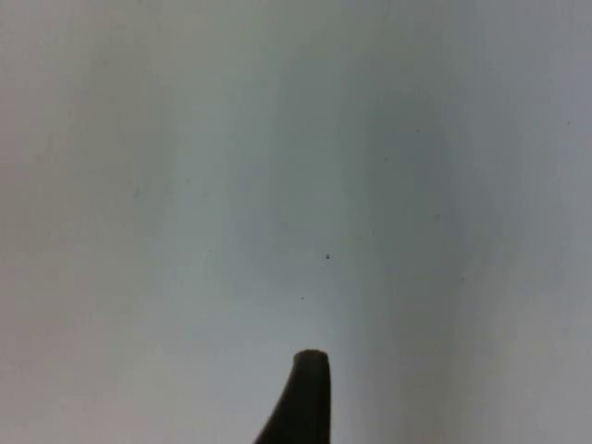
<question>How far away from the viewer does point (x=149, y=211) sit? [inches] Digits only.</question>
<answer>12.8</answer>
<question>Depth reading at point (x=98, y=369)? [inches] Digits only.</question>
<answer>12.7</answer>
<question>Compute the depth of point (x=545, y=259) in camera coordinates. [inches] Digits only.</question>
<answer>12.3</answer>
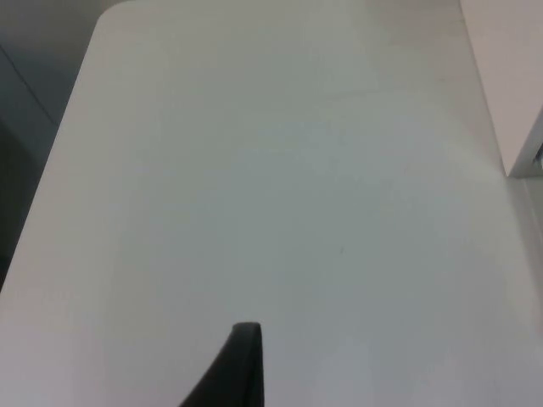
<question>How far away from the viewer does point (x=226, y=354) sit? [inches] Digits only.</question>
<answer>4.0</answer>
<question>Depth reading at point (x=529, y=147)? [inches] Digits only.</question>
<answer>17.3</answer>
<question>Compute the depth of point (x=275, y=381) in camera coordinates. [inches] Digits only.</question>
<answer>15.7</answer>
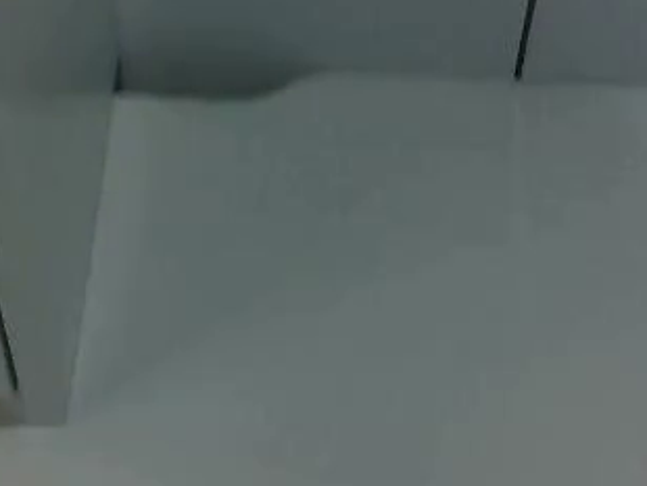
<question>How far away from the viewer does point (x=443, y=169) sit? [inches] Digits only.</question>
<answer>27.4</answer>
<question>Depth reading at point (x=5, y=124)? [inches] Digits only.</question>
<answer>17.8</answer>
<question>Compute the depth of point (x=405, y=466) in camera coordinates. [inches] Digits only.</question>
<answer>22.3</answer>
